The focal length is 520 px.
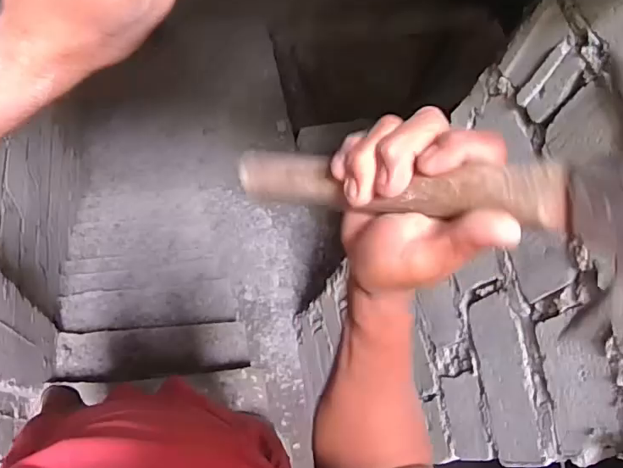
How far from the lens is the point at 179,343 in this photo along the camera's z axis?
5.692 ft

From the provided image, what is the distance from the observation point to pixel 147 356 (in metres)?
1.69

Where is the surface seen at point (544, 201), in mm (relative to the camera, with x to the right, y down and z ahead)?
(108, -10, 222)

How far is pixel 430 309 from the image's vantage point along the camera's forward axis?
1.36 metres

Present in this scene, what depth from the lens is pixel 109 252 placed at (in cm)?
231.3

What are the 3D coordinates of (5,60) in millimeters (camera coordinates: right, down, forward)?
(-149, -84, 212)

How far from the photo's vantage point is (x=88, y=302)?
1.90 metres

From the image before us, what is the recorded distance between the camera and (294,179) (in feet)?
1.19

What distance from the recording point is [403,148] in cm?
27.5

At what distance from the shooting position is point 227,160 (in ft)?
9.82

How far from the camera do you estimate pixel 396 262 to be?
28.0 centimetres

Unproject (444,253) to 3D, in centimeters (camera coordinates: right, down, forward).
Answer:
(6.8, 1.2, 26.0)
